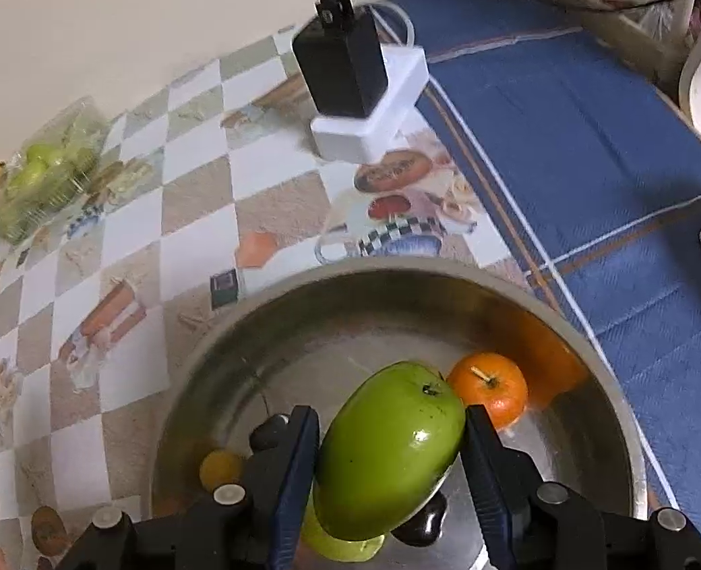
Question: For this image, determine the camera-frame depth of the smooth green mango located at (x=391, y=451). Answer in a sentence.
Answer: The smooth green mango located at (x=391, y=451) sits about 3.8 inches away.

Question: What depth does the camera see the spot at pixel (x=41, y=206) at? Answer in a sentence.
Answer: The depth is 14.6 inches.

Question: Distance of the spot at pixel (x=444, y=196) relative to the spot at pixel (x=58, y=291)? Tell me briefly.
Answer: About 13.3 inches apart.

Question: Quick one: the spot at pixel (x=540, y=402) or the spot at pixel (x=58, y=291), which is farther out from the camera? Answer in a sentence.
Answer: That's the spot at pixel (x=58, y=291).

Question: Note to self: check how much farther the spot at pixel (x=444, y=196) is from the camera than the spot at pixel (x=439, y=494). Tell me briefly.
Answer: Around 3.7 inches, I think.

